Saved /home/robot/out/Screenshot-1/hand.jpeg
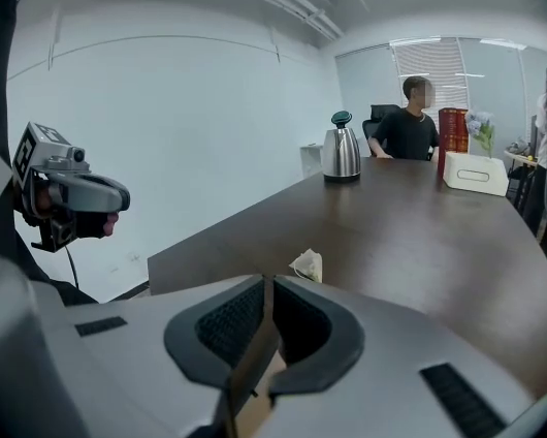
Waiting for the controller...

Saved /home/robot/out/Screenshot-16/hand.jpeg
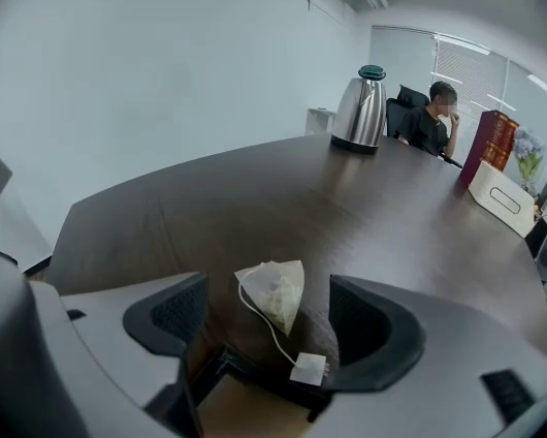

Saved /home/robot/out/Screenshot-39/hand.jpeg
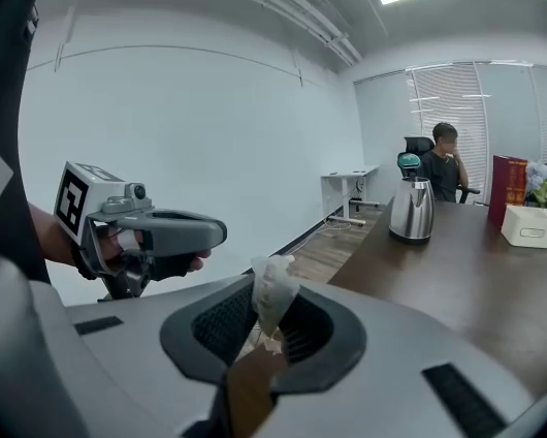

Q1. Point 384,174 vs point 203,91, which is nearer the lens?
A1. Point 203,91

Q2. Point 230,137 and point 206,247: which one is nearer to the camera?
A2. Point 206,247

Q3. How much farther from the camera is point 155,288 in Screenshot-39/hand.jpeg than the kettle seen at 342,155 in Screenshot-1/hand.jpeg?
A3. 1.8 ft

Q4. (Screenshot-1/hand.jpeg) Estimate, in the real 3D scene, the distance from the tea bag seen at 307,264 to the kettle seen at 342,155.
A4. 1.5 ft

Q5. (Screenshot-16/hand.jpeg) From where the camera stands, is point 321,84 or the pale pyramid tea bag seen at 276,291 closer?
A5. The pale pyramid tea bag seen at 276,291

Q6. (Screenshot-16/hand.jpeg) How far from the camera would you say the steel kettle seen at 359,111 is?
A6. 1.1 ft

